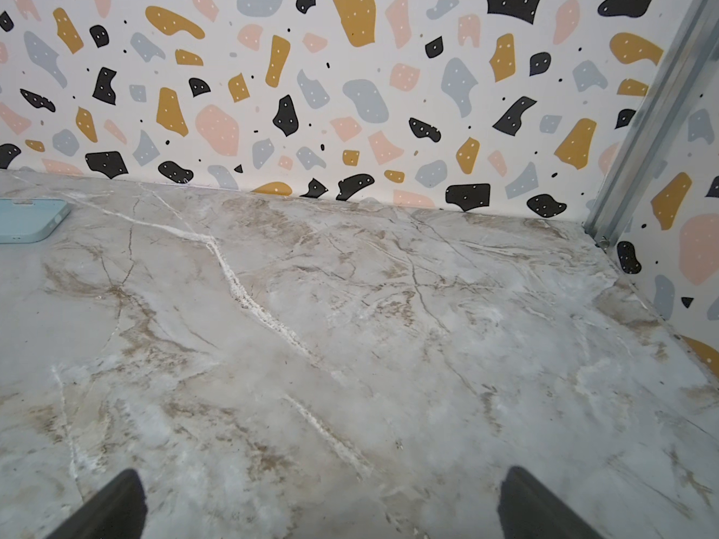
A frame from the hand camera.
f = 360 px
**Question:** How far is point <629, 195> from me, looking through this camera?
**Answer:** Approximately 18.2 in.

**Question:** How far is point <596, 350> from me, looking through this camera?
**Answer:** Approximately 11.7 in.

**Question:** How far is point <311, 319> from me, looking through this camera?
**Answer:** Approximately 11.4 in.

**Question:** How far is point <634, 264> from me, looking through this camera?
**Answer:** Approximately 18.2 in.

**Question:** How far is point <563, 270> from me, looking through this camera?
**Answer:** Approximately 15.0 in.

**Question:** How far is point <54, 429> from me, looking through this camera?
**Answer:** Approximately 7.6 in.

